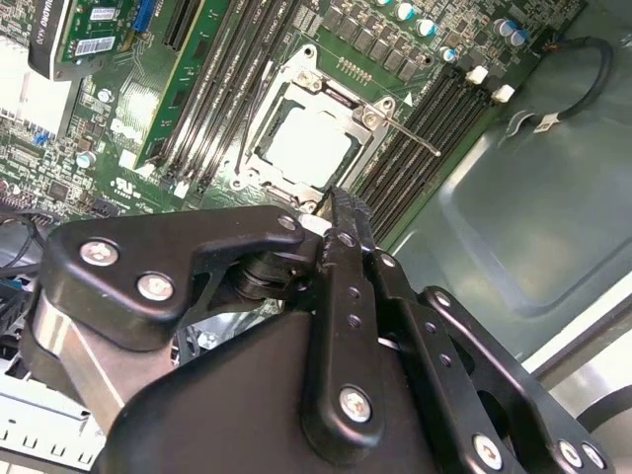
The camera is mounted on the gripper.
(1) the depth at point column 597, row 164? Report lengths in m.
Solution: 0.16
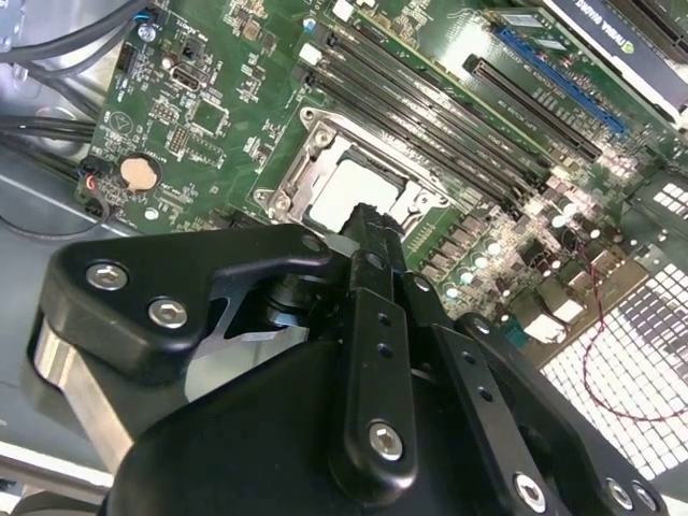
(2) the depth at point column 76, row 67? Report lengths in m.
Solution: 0.23
